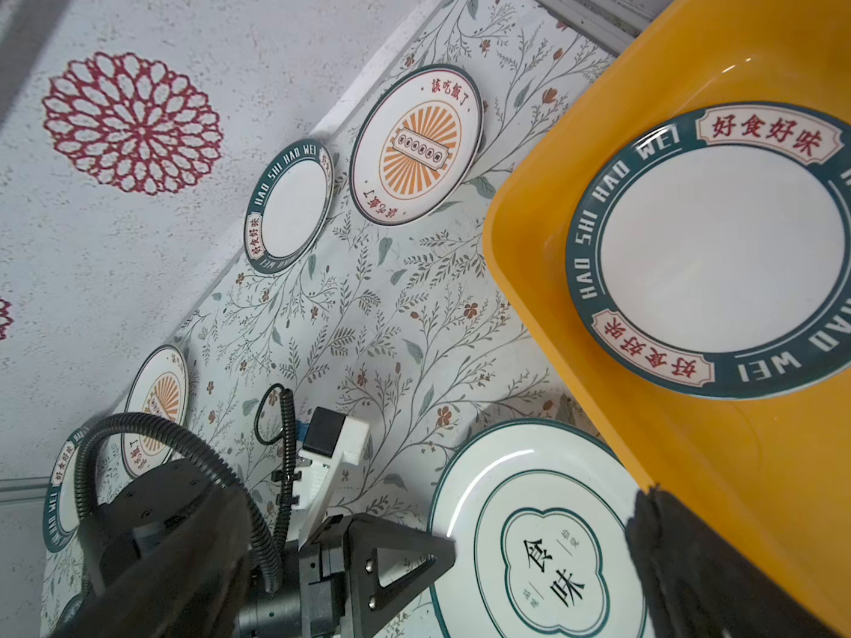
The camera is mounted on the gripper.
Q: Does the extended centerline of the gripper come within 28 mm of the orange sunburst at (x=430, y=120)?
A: No.
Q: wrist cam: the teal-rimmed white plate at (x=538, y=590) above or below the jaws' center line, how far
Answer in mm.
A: 217 mm down.
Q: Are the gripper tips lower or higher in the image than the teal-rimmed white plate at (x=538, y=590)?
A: Higher.
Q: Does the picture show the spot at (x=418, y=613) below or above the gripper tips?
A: Below.
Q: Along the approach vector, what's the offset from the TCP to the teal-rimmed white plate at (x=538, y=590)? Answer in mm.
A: 99 mm.
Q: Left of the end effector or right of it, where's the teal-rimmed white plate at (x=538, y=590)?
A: Right.
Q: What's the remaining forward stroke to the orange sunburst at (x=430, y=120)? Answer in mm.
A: 419 mm.
